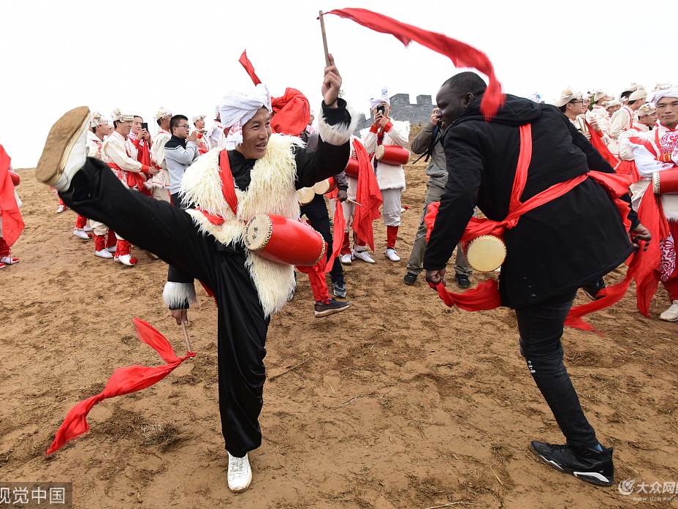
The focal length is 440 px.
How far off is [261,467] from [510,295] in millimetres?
1739

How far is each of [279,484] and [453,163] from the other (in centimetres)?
198

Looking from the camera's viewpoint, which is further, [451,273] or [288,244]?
[451,273]

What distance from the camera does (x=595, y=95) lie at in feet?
38.3

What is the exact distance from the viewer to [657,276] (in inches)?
177

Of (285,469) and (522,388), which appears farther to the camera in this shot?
(522,388)

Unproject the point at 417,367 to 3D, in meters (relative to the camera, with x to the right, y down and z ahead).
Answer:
(0.66, 0.94, 3.71)

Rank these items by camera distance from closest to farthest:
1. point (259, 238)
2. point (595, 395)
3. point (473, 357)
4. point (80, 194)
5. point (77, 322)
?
point (80, 194), point (259, 238), point (595, 395), point (473, 357), point (77, 322)

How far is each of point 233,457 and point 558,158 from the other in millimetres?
2351

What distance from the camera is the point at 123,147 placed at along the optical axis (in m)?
6.54

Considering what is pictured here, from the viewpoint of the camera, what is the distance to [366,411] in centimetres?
315

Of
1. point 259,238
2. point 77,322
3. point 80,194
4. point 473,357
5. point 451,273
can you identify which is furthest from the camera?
point 451,273

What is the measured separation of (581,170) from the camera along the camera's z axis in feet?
7.35

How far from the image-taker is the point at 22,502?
2431 millimetres

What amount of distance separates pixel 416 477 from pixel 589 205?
68.2 inches

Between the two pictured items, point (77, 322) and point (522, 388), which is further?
point (77, 322)

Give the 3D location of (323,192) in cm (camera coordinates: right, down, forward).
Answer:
(-16, -64, 460)

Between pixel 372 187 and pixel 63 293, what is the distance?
4190mm

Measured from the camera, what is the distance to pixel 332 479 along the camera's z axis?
2.52 metres

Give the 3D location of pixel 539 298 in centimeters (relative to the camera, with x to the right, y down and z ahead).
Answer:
(100, 22, 222)

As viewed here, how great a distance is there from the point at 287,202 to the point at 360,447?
1584 millimetres

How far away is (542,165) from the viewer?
2.22 m

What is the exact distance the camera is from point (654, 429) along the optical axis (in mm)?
2870
